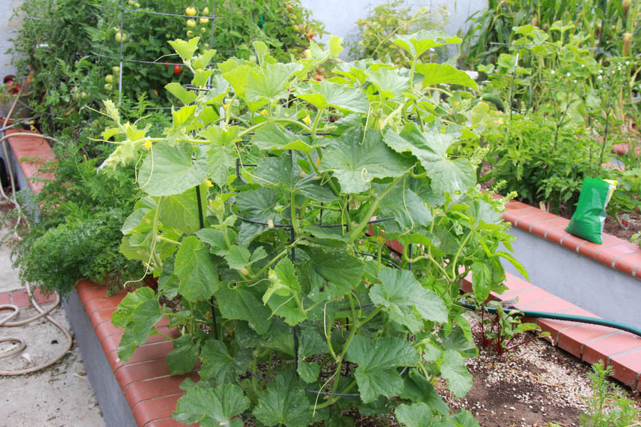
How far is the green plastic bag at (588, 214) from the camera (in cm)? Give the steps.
Edge pixels: (597, 177), (582, 239)
Physical span ≈ 31.1 cm
Apparent span = sqrt((597 - 582)^2 + (239 - 177)^2) = 64 px
Focal length ≈ 520 px
Depth = focal length * physical span / apparent span = 520 * 31.1 / 64 = 252.7 cm
